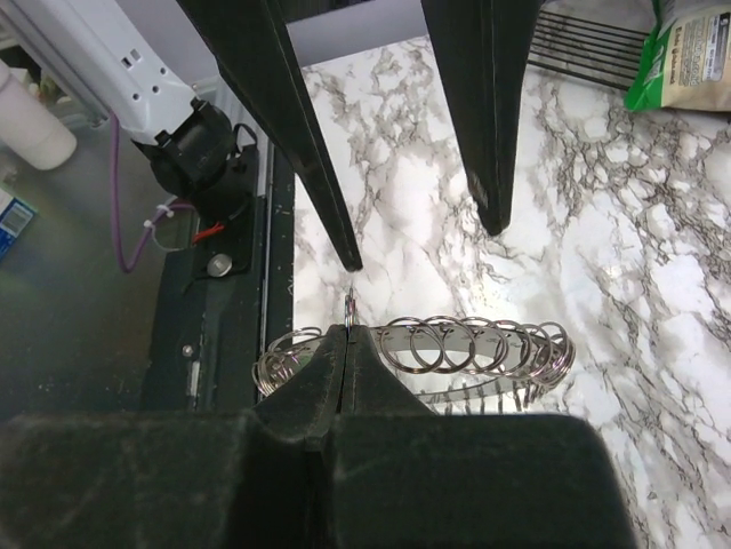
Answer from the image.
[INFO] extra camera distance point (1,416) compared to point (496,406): 4.2 in
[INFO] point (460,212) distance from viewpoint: 18.8 in
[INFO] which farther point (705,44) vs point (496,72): Point (705,44)
